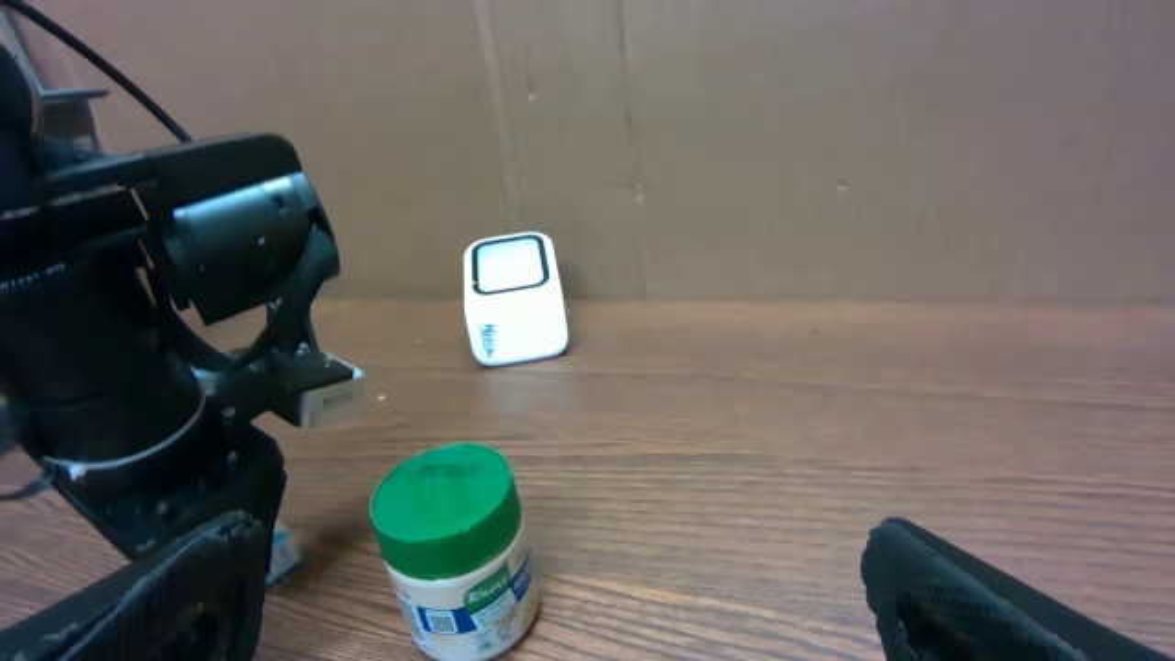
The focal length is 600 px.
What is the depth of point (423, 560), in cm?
24.4
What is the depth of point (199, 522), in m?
0.250
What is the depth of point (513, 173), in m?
0.644
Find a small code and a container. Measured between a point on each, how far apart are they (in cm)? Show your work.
Small code: at (443, 625), depth ≈ 25.9 cm
Container: at (447, 505), depth ≈ 26.2 cm
Gap across the image ≈ 5.2 cm
Depth gap = 26.2 − 25.9 = 0.3 cm
Distance = √(gap across the image² + depth gap²) = √(5.2² + 0.3²) = 5.2 cm
